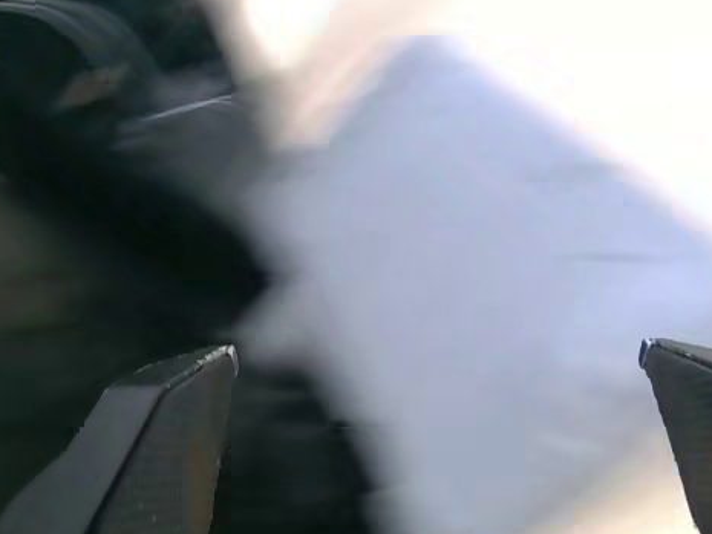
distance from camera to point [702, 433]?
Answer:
about 3.2 inches
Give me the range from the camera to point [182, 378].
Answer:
about 3.1 inches
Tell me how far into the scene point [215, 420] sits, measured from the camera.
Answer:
about 3.6 inches
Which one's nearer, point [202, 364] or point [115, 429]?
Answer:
point [115, 429]
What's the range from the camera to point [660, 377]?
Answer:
about 3.7 inches
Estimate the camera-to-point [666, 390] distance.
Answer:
about 3.6 inches
